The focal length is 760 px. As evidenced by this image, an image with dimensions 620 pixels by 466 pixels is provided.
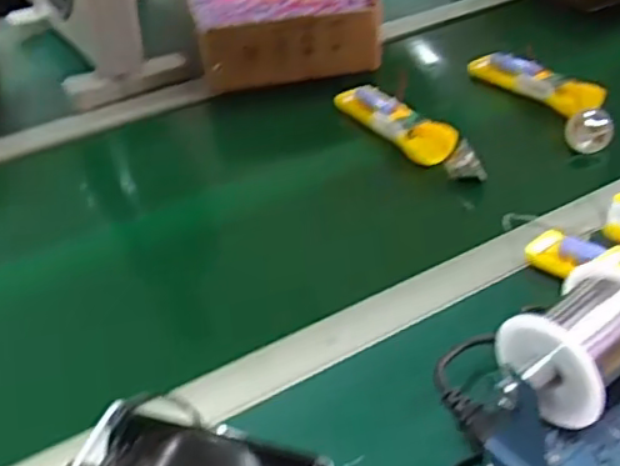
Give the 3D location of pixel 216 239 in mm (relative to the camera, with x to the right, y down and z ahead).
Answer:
(-128, 8, 1057)

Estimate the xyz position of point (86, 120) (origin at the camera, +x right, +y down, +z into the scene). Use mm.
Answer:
(-251, -127, 867)

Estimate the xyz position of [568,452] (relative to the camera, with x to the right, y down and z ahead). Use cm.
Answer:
(13.8, 11.8, 40.7)

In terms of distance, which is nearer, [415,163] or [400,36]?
[415,163]

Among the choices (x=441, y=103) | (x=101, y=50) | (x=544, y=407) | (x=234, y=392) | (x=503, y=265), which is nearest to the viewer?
(x=544, y=407)

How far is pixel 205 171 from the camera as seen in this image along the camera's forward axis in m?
1.012

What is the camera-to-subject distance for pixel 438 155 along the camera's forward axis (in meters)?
0.746

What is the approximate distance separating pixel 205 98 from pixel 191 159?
0.413 feet

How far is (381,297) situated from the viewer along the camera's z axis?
2.031 feet

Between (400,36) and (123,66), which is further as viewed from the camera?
(400,36)

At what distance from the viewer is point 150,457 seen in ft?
1.295

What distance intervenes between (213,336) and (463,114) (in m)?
0.471

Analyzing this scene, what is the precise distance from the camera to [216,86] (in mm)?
897

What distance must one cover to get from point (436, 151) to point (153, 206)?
463mm

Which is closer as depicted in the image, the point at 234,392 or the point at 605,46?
the point at 234,392

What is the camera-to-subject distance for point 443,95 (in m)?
0.994

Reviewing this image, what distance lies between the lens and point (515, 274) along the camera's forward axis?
0.608 metres

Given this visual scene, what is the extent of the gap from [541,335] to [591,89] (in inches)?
18.59

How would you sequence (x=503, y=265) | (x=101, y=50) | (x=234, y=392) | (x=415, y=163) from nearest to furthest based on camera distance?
1. (x=234, y=392)
2. (x=503, y=265)
3. (x=415, y=163)
4. (x=101, y=50)

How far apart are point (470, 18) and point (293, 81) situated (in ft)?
0.946

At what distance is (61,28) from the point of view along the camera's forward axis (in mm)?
981

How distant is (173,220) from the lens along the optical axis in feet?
3.494

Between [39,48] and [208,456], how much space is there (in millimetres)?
820
